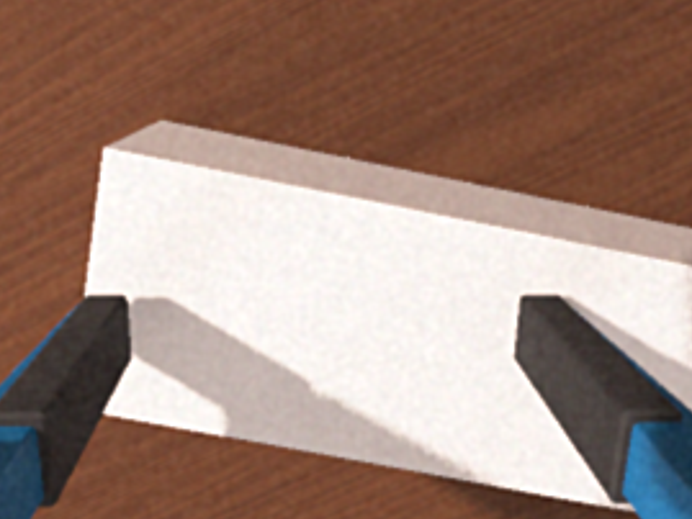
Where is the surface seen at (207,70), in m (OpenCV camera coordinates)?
(-0.034, -0.046, 0.138)

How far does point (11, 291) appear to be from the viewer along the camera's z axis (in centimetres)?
15.5

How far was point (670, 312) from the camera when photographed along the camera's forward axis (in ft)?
0.39

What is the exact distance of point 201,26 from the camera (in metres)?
0.13

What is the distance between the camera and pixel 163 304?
0.11 metres

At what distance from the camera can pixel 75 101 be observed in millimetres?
138

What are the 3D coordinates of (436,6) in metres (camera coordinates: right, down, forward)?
(0.021, -0.061, 0.136)

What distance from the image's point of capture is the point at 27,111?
0.14 metres

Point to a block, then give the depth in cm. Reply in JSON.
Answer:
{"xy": [430, 312], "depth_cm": 11.7}

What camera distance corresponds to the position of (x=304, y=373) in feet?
0.40

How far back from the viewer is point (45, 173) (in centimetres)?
14.4
